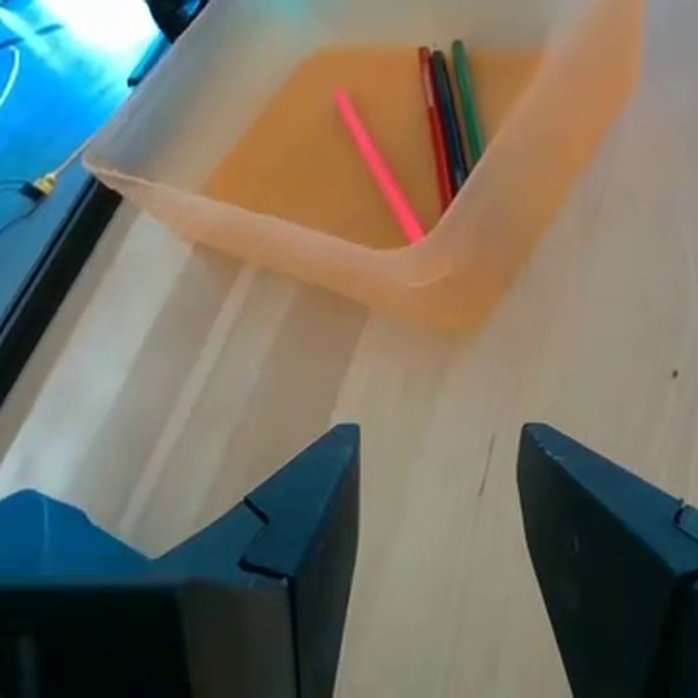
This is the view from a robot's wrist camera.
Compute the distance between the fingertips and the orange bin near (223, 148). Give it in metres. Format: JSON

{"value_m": 0.356}

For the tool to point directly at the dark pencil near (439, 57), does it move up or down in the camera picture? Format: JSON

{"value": "up"}

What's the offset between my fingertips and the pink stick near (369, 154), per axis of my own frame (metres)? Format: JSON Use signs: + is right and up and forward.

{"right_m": -0.018, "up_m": 0.042, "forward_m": 0.264}

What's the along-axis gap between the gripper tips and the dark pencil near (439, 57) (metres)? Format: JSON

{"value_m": 0.297}

